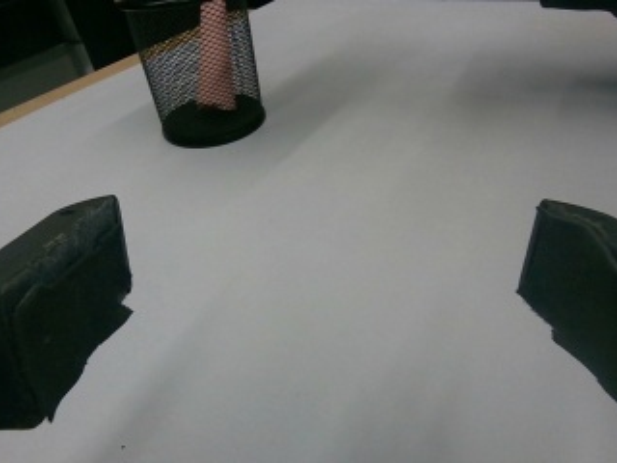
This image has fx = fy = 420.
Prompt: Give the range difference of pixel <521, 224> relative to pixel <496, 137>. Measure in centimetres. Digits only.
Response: -6.9

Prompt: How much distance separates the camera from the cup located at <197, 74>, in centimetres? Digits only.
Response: 28.3

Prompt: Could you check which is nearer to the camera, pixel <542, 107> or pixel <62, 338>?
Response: pixel <62, 338>

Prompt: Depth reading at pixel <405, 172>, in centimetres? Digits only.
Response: 26.2

